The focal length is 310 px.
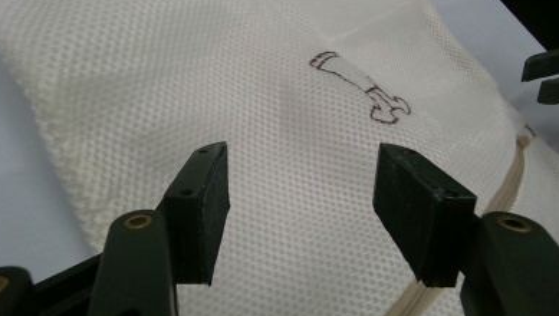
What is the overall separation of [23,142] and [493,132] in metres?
0.358

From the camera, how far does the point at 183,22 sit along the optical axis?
0.203 meters

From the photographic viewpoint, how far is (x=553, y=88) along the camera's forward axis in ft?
0.991

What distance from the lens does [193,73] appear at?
0.197m

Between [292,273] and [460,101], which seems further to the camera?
[460,101]

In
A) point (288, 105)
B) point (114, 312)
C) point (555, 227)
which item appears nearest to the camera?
point (114, 312)

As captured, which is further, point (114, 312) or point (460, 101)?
point (460, 101)

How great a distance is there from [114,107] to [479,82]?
340 millimetres

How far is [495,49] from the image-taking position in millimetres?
390

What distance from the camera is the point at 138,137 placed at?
0.547ft

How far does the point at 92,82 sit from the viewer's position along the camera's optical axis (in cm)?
16.6

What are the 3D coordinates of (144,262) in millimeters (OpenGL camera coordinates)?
(-26, -20, -59)

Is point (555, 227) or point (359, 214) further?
point (555, 227)

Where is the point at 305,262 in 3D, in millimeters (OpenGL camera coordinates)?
(14, -58, -172)

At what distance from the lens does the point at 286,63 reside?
0.224 m

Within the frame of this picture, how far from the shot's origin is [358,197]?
0.196m

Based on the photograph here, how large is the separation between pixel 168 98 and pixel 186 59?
3.3 cm

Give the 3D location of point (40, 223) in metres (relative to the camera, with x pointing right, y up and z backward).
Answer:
(-0.112, -0.031, -0.141)

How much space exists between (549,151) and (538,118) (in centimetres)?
5.6

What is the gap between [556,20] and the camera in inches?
19.39

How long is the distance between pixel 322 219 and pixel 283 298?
50mm

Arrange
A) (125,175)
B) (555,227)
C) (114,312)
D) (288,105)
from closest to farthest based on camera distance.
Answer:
(114,312) < (125,175) < (288,105) < (555,227)

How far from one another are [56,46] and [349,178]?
183mm
